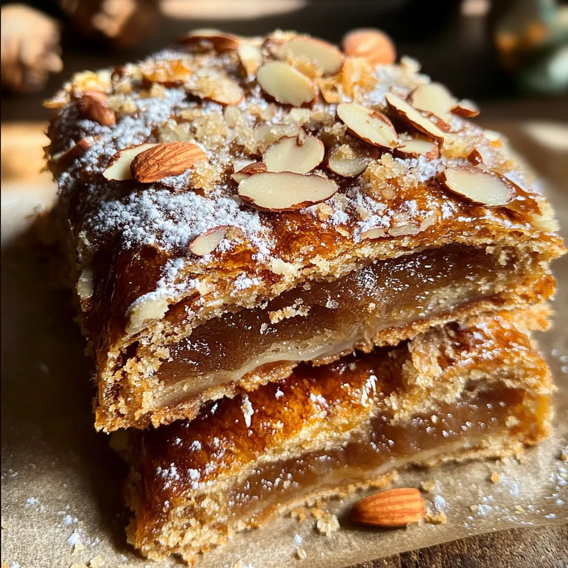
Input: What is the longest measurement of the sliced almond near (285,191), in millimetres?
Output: 25 millimetres
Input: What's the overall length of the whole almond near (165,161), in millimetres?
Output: 20 millimetres
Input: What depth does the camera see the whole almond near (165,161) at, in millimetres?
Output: 231 millimetres
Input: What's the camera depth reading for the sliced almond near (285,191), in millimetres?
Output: 224 millimetres
